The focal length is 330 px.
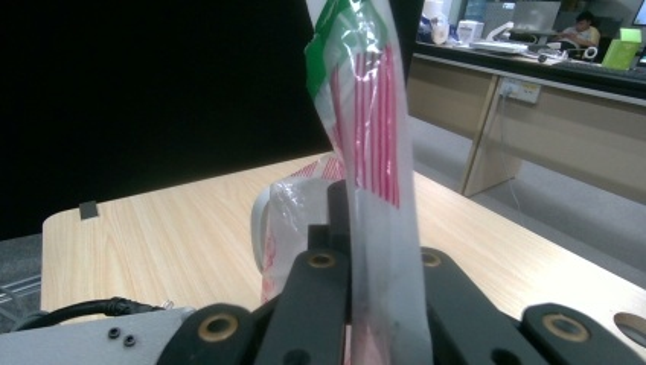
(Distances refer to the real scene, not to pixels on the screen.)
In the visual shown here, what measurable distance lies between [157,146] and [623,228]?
2089 mm

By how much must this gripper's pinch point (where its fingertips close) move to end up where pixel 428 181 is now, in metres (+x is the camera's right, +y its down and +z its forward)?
(0.189, -0.007, 0.505)

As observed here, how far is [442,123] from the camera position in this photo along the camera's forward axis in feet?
5.936

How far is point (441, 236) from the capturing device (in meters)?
0.471

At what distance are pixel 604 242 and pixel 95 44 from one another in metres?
2.004

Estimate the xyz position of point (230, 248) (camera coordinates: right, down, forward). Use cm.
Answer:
(-11.7, 8.5, 42.2)

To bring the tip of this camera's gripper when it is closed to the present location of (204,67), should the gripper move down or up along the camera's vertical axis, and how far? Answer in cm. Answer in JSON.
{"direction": "up", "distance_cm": 20.9}

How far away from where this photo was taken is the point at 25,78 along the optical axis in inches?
19.43

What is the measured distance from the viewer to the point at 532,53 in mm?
1453

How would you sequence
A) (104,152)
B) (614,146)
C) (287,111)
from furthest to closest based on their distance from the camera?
(614,146)
(287,111)
(104,152)

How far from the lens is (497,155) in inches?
70.24

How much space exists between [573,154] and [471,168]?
0.453 meters

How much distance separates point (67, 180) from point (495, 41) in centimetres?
196.8

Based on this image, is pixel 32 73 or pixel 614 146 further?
pixel 614 146

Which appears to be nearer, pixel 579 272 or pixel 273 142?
pixel 579 272

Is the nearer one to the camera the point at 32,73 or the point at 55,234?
the point at 55,234

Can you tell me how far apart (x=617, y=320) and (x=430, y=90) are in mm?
1617

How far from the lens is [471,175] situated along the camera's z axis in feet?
5.708

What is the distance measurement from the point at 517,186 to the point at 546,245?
170.5 centimetres

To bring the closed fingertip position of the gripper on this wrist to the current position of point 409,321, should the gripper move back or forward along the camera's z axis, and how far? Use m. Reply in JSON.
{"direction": "back", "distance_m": 0.054}

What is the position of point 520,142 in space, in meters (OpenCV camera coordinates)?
(0.915, -0.185, 1.525)

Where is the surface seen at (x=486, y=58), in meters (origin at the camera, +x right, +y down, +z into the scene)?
(0.693, -0.523, 1.390)

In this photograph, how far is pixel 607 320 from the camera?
0.360 metres

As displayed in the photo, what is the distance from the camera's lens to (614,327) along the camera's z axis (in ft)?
1.157

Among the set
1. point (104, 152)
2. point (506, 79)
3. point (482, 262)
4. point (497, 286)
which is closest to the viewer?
point (497, 286)

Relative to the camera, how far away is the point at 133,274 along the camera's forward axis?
1.225ft

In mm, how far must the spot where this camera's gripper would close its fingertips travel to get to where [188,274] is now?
327
